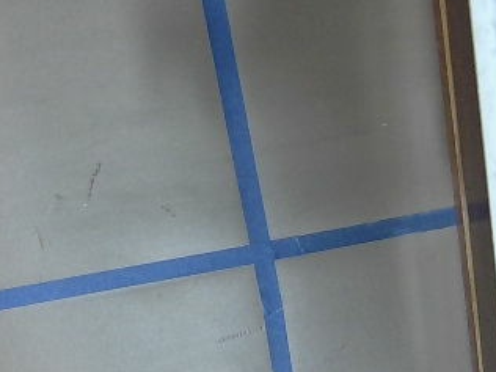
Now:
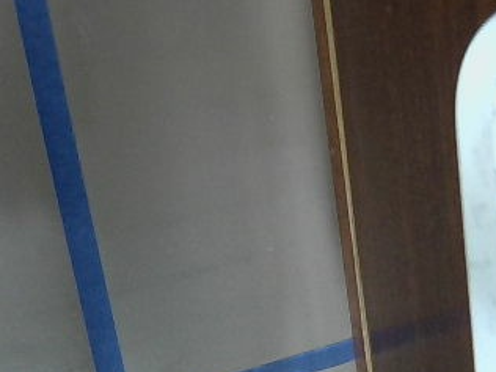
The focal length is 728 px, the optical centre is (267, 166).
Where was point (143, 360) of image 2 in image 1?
[279, 206]
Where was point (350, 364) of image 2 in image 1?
[451, 229]
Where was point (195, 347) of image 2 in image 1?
[320, 201]
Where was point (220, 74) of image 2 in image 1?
out of view
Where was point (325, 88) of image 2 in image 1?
out of view
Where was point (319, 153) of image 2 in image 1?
[428, 45]
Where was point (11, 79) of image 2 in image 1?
out of view
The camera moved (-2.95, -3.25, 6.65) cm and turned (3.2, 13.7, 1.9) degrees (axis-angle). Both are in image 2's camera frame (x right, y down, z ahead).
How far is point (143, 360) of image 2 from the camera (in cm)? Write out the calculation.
In image 1: (279, 206)
Lens distortion: small
Corrected for the turn = (279, 206) rotated by (-3.2, -13.7, -1.9) degrees = (104, 251)
Parallax in y = 251 - 360 = -109 px
Pixels from centre = 251 - 166 = 85 px
Depth = (focal length · move down - pixels from centre · move ahead) / parallax = (728 · (-3.25) - 85 · 6.65) / (-109) = (-2366 - 565.25) / (-109) = -2931.25 / (-109) = 26.9 cm
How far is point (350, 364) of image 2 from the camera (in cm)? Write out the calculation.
In image 1: (451, 229)
Lens distortion: small
Corrected for the turn = (451, 229) rotated by (-3.2, -13.7, -1.9) degrees = (276, 265)
Parallax in y = 265 - 364 = -99 px
Pixels from centre = 265 - 166 = 99 px
Depth = (focal length · move down - pixels from centre · move ahead) / parallax = (728 · (-3.25) - 99 · 6.65) / (-99) = (-2366 - 658.35) / (-99) = -3024.35 / (-99) = 30.5 cm
